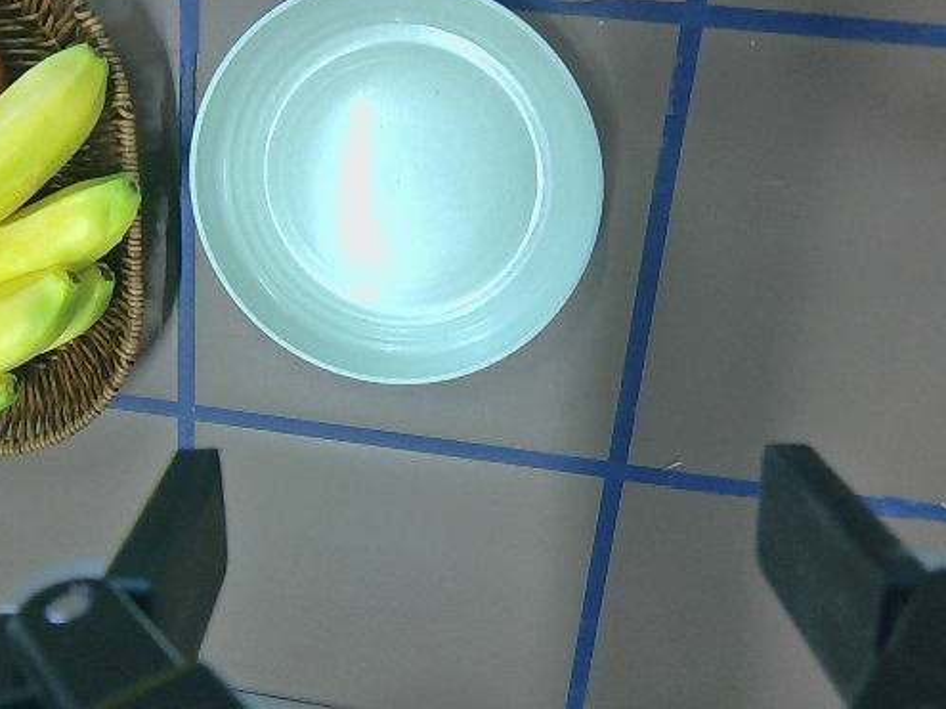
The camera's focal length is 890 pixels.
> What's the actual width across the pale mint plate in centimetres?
about 19.5 centimetres
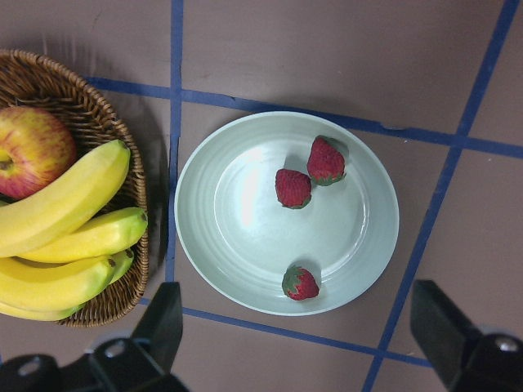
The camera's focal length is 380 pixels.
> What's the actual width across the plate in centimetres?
about 19.4 centimetres
